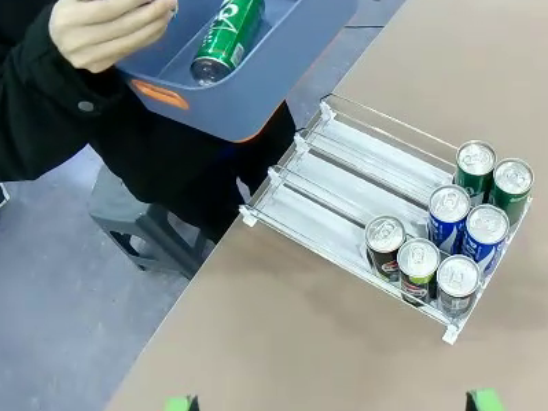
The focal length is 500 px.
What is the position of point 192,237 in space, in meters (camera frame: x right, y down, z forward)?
(-0.302, 0.114, 1.817)

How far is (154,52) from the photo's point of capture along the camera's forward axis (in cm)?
59.3

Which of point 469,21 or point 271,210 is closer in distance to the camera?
point 271,210

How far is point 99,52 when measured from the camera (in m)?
0.437

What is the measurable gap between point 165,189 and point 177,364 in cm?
31.5

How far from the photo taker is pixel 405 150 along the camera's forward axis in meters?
0.777

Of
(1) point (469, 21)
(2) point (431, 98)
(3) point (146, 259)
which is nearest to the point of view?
(2) point (431, 98)

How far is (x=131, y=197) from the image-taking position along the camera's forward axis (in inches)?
58.98

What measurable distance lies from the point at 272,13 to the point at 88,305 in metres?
1.577

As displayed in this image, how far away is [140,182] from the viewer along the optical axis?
0.844m

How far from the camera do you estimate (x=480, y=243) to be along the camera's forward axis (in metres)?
0.542

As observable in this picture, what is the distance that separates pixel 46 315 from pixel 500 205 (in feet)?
6.119

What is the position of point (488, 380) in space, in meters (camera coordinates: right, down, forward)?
(0.285, 0.233, 0.589)

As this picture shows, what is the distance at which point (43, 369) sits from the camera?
1.787 meters

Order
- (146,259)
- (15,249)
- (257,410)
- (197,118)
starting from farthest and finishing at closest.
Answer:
1. (15,249)
2. (146,259)
3. (257,410)
4. (197,118)

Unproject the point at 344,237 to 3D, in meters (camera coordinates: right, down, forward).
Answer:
(0.105, 0.047, 0.735)

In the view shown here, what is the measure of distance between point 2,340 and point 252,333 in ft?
5.653

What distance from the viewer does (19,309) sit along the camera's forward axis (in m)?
1.947

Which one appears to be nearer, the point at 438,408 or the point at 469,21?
the point at 438,408

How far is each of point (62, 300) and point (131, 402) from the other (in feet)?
4.459

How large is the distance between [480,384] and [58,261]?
185.8cm

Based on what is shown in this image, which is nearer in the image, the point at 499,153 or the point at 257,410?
the point at 257,410

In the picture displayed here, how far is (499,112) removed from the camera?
76.1cm
